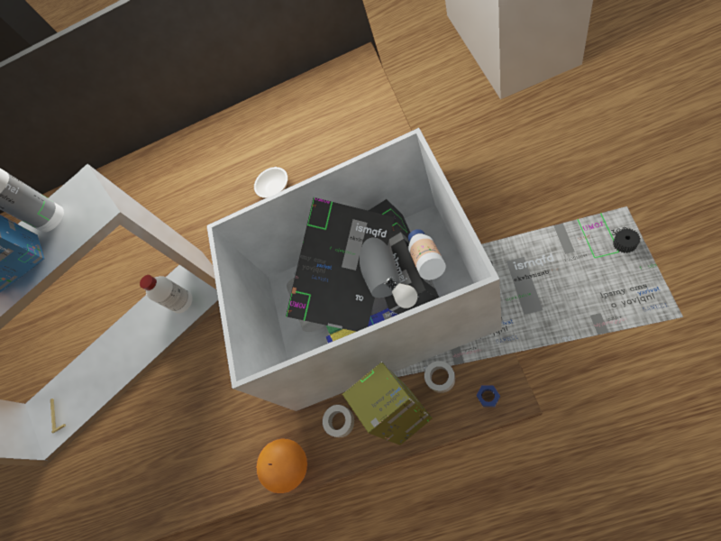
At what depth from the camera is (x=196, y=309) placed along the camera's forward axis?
97.0 centimetres

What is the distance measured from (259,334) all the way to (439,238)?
15.39 inches

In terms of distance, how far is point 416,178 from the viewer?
0.831 metres

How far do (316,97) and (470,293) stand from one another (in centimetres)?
79.0

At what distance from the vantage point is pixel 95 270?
3.724 ft

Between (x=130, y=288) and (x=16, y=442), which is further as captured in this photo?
(x=130, y=288)

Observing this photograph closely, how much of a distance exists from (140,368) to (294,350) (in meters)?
0.349

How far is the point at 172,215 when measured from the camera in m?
1.140

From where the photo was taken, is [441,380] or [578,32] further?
[578,32]

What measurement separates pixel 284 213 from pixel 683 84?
5.204 feet

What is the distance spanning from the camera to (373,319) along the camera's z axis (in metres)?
0.815

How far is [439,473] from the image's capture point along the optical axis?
1.276 metres

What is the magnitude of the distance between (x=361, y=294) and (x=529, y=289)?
30.5 centimetres

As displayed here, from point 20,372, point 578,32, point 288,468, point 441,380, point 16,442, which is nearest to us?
point 288,468

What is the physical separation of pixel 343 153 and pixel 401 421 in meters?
0.655

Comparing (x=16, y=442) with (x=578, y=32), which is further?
(x=578, y=32)

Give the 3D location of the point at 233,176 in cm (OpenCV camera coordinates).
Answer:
(-32.2, -23.9, 113.5)

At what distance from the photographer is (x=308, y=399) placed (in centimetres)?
78.9

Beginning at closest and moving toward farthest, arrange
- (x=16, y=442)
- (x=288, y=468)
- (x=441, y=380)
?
(x=288, y=468) → (x=441, y=380) → (x=16, y=442)

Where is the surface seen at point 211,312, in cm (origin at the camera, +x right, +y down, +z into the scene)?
(-32.6, 9.1, 97.5)

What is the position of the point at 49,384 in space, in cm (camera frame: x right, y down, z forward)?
(-69.8, 25.5, 100.0)

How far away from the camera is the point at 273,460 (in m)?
0.721

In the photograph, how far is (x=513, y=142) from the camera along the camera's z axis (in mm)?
1675
